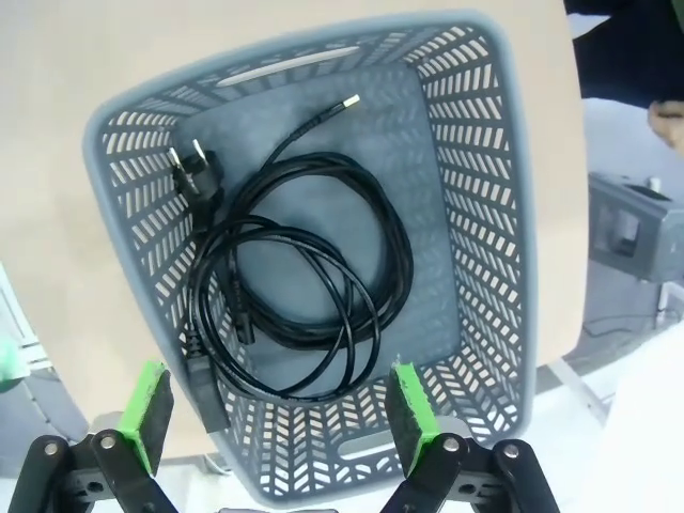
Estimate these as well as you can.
In terms of distance from the camera, by what margin does point (x=647, y=481) exceed point (x=342, y=219), in centimeters? No need to be exact. Don't use digits. -> Twenty-one centimetres.
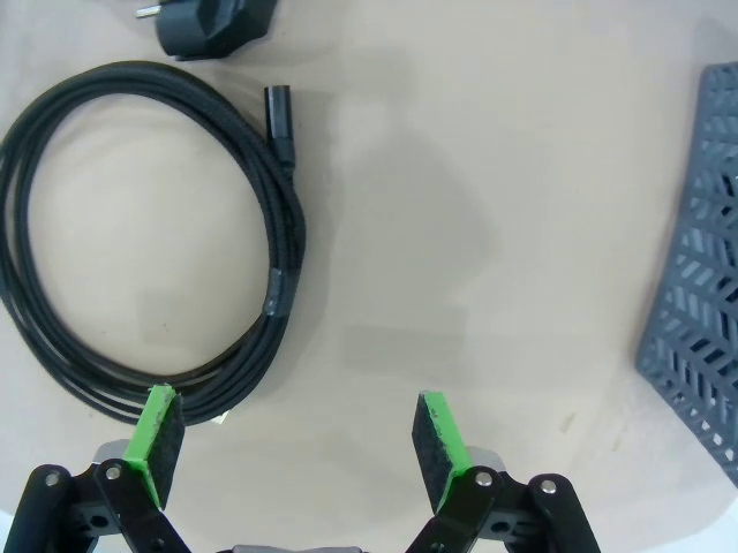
In terms of distance from the camera, by what margin does point (x=482, y=442) exceed point (x=381, y=168), in centimeters? No need to be exact. Don't use digits. -> Five centimetres.
